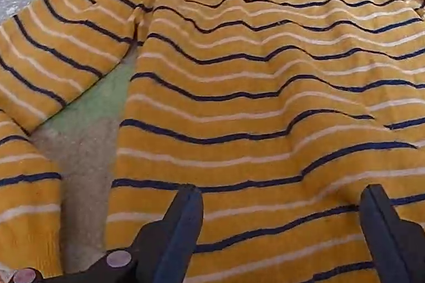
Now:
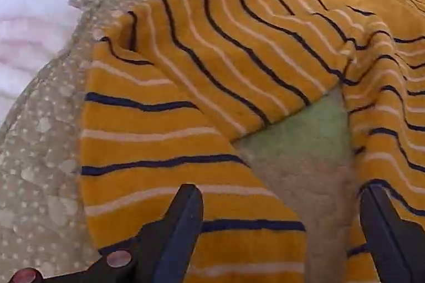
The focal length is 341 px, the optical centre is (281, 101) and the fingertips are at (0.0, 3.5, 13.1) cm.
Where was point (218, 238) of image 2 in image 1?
out of view
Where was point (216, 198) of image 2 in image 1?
out of view
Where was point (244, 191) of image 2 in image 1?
[17, 158]
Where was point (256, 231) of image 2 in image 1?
[16, 184]
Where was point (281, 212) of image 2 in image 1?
[41, 168]
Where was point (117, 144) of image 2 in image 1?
out of view
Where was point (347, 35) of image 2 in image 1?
[136, 3]
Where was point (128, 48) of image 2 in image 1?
out of view
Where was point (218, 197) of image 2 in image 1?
out of view
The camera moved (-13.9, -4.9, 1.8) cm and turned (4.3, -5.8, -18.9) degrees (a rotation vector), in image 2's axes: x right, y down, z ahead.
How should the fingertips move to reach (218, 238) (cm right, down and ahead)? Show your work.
In image 1: out of view, so can't triangulate
Estimated depth: about 14.1 cm
Right of the camera: about -2.8 cm
Down from the camera: about 6.1 cm
From the fingertips = (right, down, depth) - fingertips = (-2.8, 6.1, 14.1) - (0.0, 3.5, 13.1) = (-2.8, 2.6, 1.0) cm
Between the fingers? no
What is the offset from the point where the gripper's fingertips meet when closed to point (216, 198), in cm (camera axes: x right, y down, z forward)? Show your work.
In image 1: out of view, so can't triangulate
Estimated depth: about 15.4 cm
Right of the camera: about -3.0 cm
Down from the camera: about 4.6 cm
From the fingertips = (right, down, depth) - fingertips = (-3.0, 4.6, 15.4) - (0.0, 3.5, 13.1) = (-3.0, 1.1, 2.3) cm
Between the fingers? no
